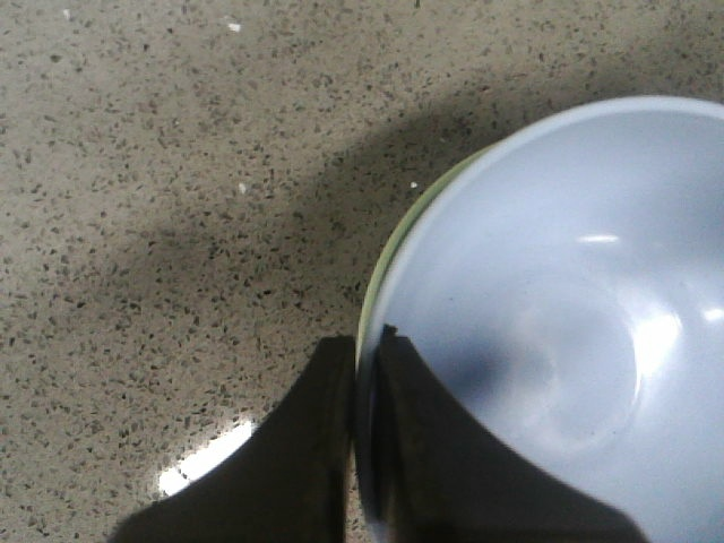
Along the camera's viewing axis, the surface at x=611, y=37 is 22.5 cm out.
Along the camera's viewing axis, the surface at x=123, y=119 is 20.1 cm out.
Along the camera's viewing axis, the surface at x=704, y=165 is 14.0 cm out.
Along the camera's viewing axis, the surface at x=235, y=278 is 20.4 cm out.
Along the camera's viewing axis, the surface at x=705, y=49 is 23.0 cm out.
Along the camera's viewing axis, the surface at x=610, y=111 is 11.9 cm out.
